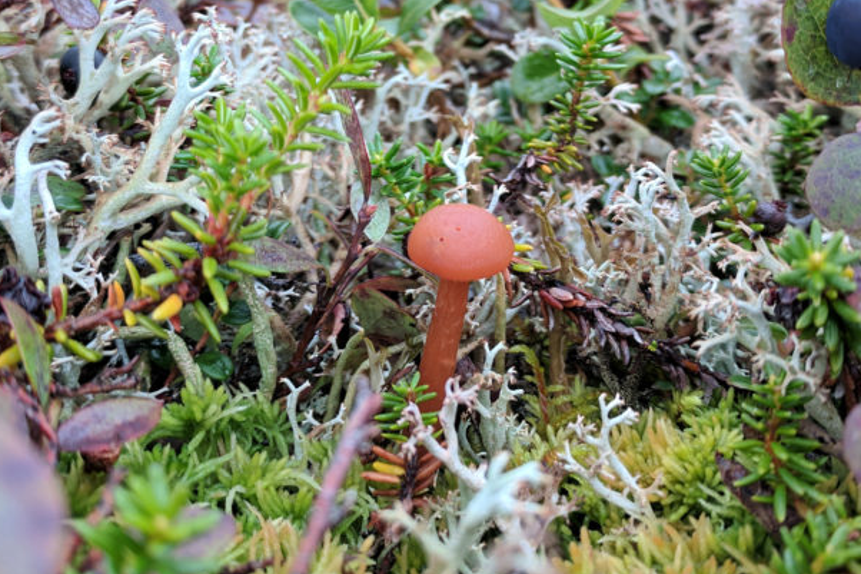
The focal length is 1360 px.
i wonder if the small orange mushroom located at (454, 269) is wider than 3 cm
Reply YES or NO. NO.
